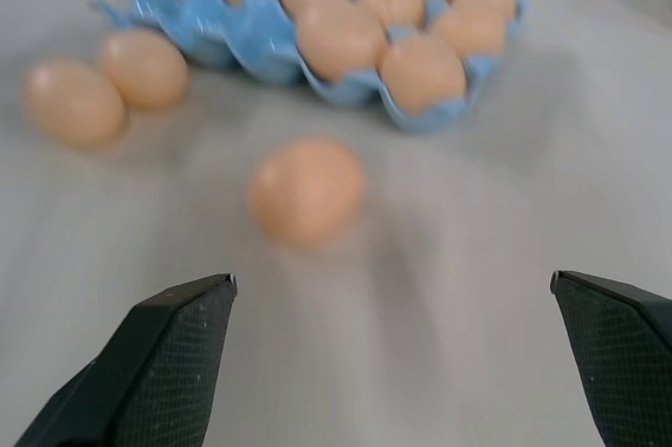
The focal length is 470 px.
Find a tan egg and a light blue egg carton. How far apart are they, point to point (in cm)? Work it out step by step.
Tan egg: pixel (72, 103), depth ≈ 22.1 cm
Light blue egg carton: pixel (251, 33), depth ≈ 27.9 cm
Gap across the image ≈ 9.3 cm
Depth gap = 27.9 − 22.1 = 5.8 cm
Straight-line distance = √(gap across the image² + depth gap²) = √(9.3² + 5.8²) = 11.0 cm
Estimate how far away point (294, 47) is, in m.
0.258
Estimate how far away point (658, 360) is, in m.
0.068
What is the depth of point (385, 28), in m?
0.264
